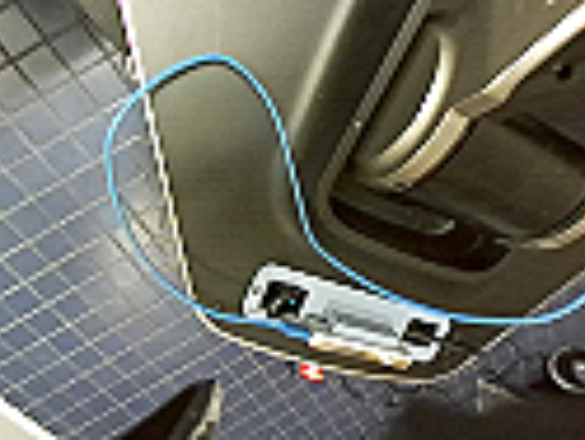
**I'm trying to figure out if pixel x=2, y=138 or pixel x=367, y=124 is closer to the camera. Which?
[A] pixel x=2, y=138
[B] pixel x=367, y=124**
[B] pixel x=367, y=124

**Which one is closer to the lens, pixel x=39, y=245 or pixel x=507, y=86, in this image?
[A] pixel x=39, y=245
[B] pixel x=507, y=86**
[B] pixel x=507, y=86

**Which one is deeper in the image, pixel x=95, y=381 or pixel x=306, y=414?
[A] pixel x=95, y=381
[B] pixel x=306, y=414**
[B] pixel x=306, y=414

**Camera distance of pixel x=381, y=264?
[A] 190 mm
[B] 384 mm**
[B] 384 mm

